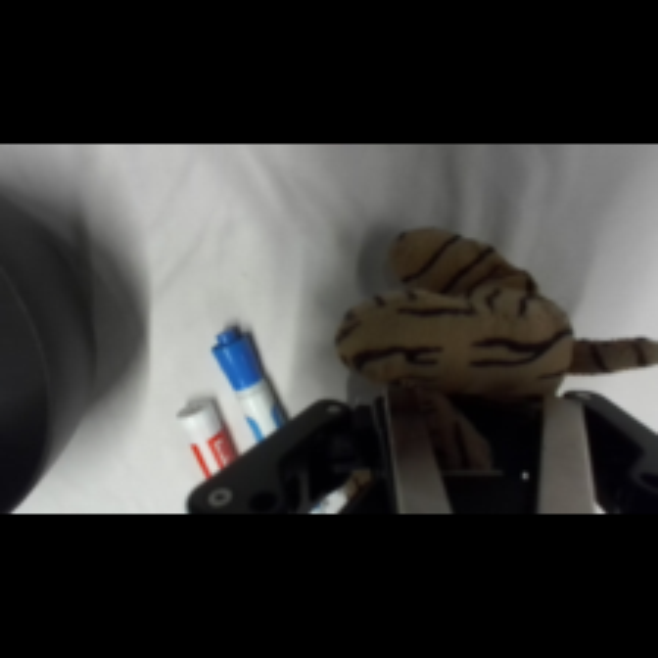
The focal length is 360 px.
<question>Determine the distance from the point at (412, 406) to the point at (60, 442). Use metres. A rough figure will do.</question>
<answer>0.14 m</answer>
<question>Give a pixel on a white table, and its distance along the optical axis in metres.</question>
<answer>(295, 236), 0.17 m</answer>
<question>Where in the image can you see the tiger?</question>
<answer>(459, 327)</answer>
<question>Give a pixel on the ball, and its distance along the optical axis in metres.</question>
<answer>There isn't a ball in this view.</answer>
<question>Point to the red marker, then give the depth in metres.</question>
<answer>(207, 436), 0.18 m</answer>
